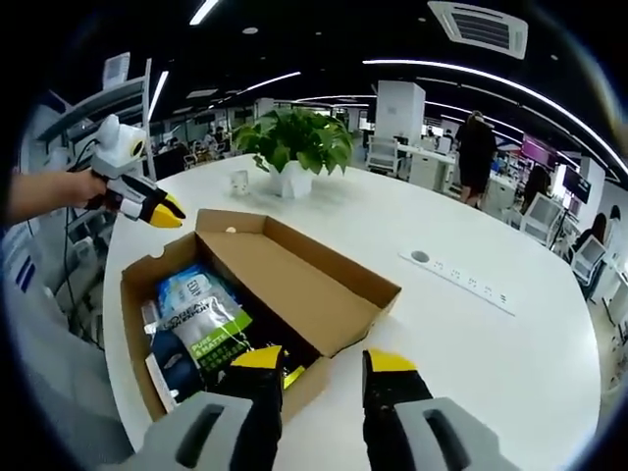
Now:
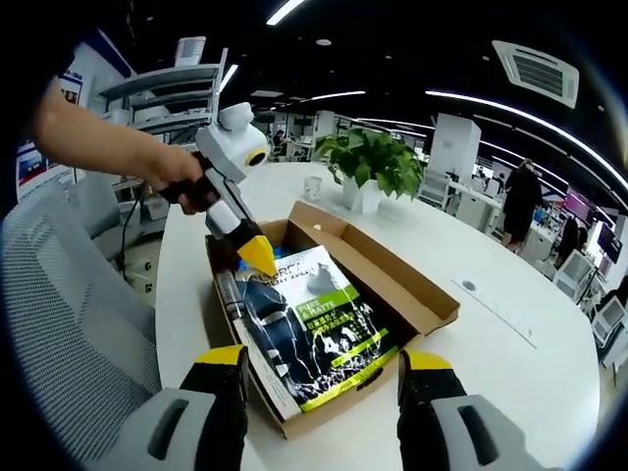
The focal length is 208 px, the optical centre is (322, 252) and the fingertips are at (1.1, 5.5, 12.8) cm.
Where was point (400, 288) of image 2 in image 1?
[329, 280]
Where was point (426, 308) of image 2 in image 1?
[361, 298]
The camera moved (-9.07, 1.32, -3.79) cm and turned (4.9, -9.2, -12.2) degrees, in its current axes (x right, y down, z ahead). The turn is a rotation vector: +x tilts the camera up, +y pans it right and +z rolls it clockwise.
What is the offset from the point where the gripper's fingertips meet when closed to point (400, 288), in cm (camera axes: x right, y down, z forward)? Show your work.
Match in image 1: (329, 280)
Lens distortion: too large to triangulate
Depth ≈ 33.6 cm
Right of the camera ≈ 13.5 cm
Down from the camera ≈ 6.3 cm
Offset = (right, down, depth) - fingertips = (13.5, 6.3, 33.6) - (1.1, 5.5, 12.8) = (12.4, 0.8, 20.8) cm
Between the fingers? no
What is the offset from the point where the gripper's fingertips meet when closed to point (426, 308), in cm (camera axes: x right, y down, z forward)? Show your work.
Match in image 1: (361, 298)
Lens distortion: too large to triangulate
Depth ≈ 30.3 cm
Right of the camera ≈ 17.1 cm
Down from the camera ≈ 9.3 cm
Offset = (right, down, depth) - fingertips = (17.1, 9.3, 30.3) - (1.1, 5.5, 12.8) = (16.0, 3.8, 17.5) cm
Between the fingers? no
